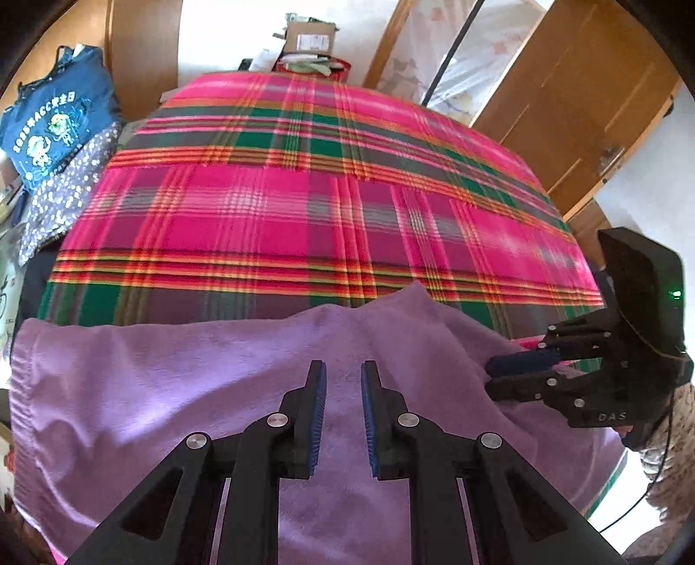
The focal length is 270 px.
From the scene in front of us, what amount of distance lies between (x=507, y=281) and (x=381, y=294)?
0.15 meters

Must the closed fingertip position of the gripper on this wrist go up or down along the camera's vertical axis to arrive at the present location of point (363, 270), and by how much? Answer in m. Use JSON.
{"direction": "up", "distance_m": 0.054}

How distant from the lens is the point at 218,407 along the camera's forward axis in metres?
0.11

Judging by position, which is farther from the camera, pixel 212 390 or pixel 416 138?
pixel 416 138

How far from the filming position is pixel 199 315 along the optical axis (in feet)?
0.48

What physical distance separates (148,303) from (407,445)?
6.49 inches

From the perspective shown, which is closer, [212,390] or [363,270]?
[212,390]

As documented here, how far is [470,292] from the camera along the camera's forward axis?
215mm

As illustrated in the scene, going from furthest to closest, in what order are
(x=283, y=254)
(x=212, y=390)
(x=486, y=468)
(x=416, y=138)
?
(x=416, y=138), (x=283, y=254), (x=212, y=390), (x=486, y=468)

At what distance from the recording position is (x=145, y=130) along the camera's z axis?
0.660 ft

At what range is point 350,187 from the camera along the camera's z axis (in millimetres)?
230

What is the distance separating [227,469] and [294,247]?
150 millimetres

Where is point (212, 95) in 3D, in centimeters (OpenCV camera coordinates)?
(-18.4, -27.9, 25.9)

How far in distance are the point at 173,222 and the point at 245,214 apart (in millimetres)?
57

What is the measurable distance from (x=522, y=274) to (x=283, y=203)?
0.849 feet

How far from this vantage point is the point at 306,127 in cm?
26.2

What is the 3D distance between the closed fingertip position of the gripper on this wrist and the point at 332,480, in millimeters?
62

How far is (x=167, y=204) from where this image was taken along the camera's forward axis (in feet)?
0.56

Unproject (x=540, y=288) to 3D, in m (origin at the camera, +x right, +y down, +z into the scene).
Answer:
(0.230, -0.009, 0.255)

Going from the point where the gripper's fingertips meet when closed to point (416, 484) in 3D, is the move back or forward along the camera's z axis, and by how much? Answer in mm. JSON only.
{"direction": "back", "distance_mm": 77}

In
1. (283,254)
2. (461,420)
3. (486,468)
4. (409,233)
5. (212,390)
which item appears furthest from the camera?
(409,233)

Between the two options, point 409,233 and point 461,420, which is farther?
point 409,233

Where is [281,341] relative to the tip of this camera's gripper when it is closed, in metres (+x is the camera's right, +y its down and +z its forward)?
(-0.034, -0.010, 0.010)

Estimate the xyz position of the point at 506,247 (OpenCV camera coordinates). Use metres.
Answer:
(0.187, -0.057, 0.265)

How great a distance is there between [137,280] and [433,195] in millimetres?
282

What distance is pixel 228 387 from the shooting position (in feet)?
0.38

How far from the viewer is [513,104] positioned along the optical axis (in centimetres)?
86.2
